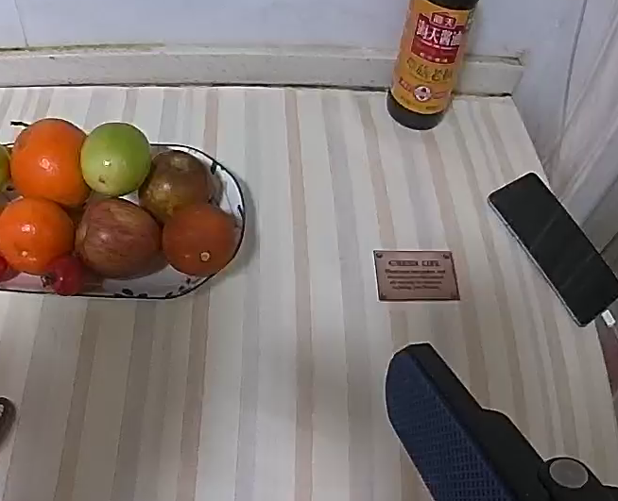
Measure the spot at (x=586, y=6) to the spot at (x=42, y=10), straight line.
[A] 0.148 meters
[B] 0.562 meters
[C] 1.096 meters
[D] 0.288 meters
B
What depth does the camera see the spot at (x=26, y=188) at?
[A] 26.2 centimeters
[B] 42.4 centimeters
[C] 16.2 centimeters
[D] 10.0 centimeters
B
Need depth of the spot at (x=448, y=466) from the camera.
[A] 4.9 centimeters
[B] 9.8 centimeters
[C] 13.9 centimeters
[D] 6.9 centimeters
B
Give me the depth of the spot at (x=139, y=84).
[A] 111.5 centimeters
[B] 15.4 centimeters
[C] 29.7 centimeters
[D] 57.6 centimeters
D
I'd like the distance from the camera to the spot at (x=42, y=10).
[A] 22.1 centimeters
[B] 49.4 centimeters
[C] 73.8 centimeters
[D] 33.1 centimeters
B
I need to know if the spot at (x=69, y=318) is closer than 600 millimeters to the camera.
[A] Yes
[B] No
A
